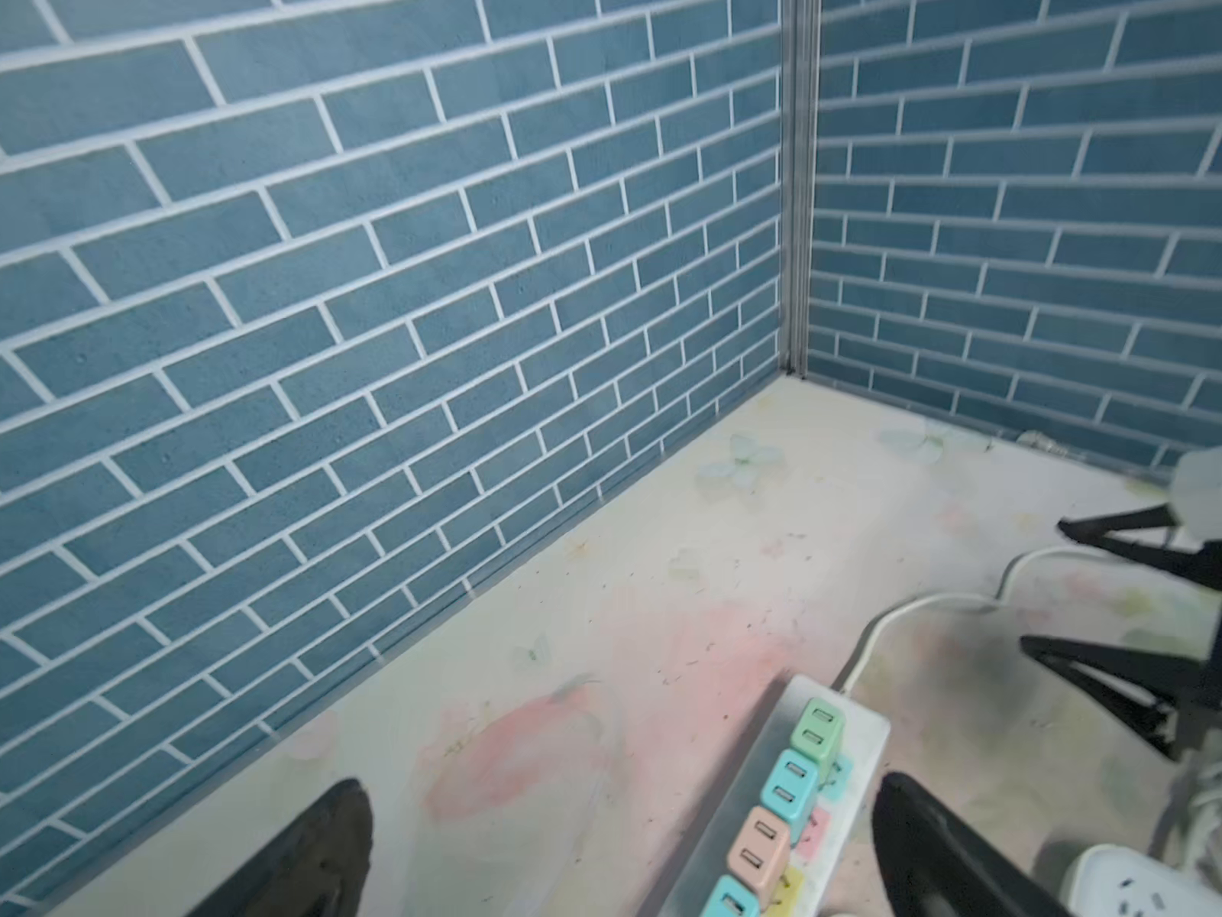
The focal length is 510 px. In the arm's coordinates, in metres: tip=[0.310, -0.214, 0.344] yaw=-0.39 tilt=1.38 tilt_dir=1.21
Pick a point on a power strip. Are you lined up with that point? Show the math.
Power strip: at (797, 886)
Spot straight below the gripper: below the image
Error right in the image: about 0.069 m
Error up in the image: about 0.076 m
Image right, in the arm's axes = (cos(yaw), sin(yaw)) = (cos(-0.39), sin(-0.39)) = (0.925, -0.380)
Image up, in the arm's axes = (-sin(yaw), cos(yaw)) = (0.380, 0.925)
Move = error right * image right + error up * image up = 0.069 * (0.925, -0.380) + 0.076 * (0.380, 0.925) = (0.093, 0.044) m
Target = tip + move = (0.310, -0.214) + (0.093, 0.044) = (0.403, -0.170) m
Distance to move = sqrt(0.093^2 + 0.044^2) = 0.103 m
Lined up (within 0.02 m)? 0.103 >= 0.02, so no
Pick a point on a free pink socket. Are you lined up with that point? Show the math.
Free pink socket: at (761, 845)
Spot straight below the gripper: below the image
Error right in the image: about 0.048 m
Error up in the image: about 0.083 m
Image right, in the arm's axes = (cos(yaw), sin(yaw)) = (cos(-0.39), sin(-0.39)) = (0.925, -0.380)
Image up, in the arm's axes = (-sin(yaw), cos(yaw)) = (0.380, 0.925)
Move = error right * image right + error up * image up = 0.048 * (0.925, -0.380) + 0.083 * (0.380, 0.925) = (0.076, 0.059) m
Target = tip + move = (0.310, -0.214) + (0.076, 0.059) = (0.386, -0.155) m
Distance to move = sqrt(0.076^2 + 0.059^2) = 0.096 m
Lined up (within 0.02 m)? 0.096 >= 0.02, so no
